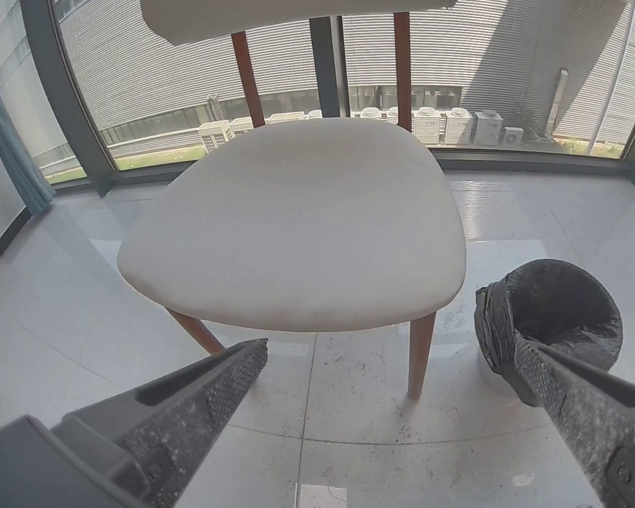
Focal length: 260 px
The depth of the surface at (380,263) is 20.6 centimetres.
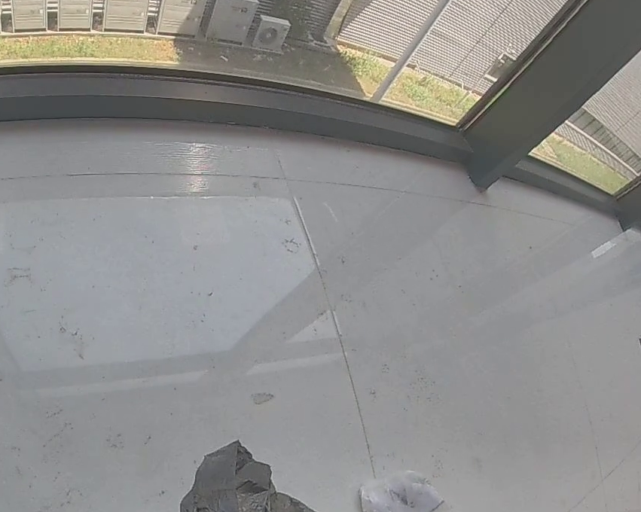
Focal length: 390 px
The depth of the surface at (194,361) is 49.2 centimetres.
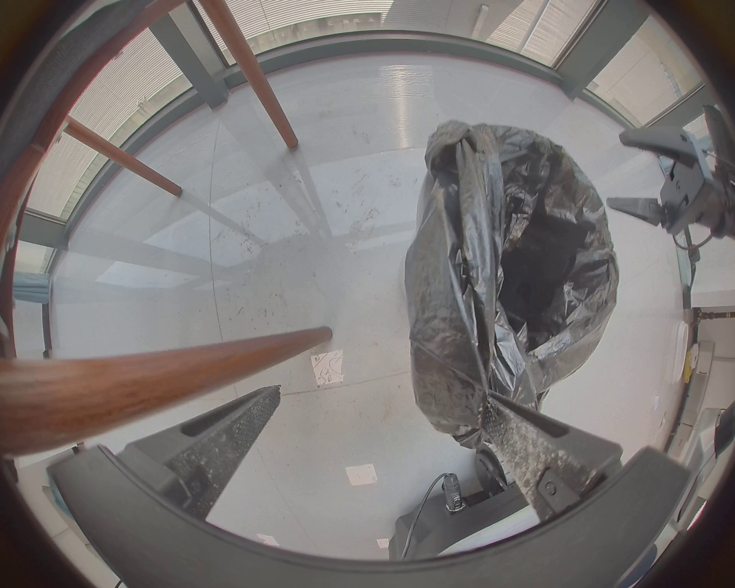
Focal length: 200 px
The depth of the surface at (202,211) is 36.5 centimetres.
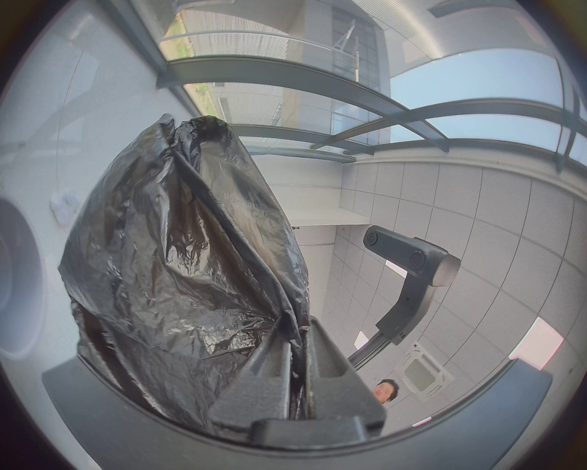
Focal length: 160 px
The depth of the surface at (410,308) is 22.2 centimetres.
